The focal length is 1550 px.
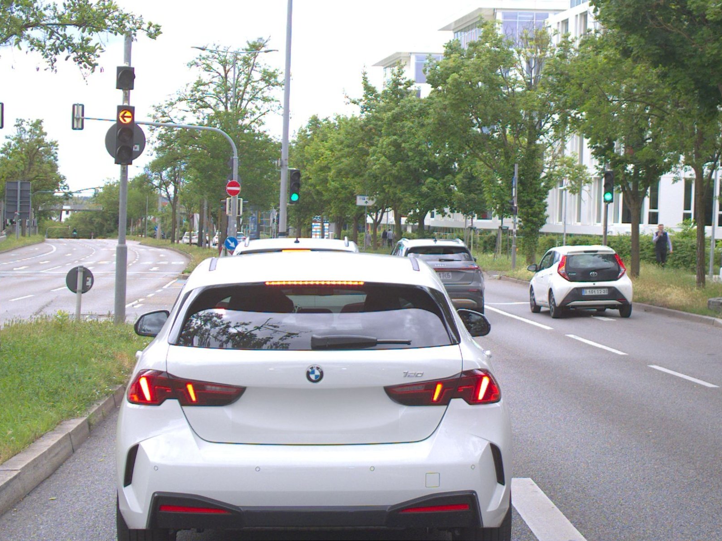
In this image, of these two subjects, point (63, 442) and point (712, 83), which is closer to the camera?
point (63, 442)

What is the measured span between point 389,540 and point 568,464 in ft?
15.5

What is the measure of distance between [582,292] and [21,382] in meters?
18.2

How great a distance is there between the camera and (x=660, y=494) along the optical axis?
31.4 feet

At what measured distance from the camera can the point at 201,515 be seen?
21.4 ft

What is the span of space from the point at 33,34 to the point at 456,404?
9792 millimetres

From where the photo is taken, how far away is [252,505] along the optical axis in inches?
253

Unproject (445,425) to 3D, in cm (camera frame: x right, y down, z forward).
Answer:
(36, 65, 654)

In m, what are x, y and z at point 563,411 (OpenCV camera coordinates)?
(1.87, 1.29, 14.25)

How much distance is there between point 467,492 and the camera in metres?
6.52

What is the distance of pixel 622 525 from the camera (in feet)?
28.1

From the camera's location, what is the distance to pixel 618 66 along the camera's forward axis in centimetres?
3859

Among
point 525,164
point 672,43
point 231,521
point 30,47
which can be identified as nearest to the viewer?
point 231,521

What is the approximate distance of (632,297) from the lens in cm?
3014

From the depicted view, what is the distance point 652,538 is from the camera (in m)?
8.22

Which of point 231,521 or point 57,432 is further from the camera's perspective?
point 57,432

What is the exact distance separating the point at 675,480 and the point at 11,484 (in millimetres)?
4314

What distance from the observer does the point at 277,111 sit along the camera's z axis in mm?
79335

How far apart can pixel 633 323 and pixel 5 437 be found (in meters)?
20.1

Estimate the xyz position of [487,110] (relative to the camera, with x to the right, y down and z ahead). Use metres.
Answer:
(5.18, -6.51, 63.41)

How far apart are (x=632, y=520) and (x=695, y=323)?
2101 centimetres

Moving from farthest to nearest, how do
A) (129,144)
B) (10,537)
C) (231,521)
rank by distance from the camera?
1. (129,144)
2. (10,537)
3. (231,521)

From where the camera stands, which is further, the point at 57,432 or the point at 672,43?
the point at 672,43
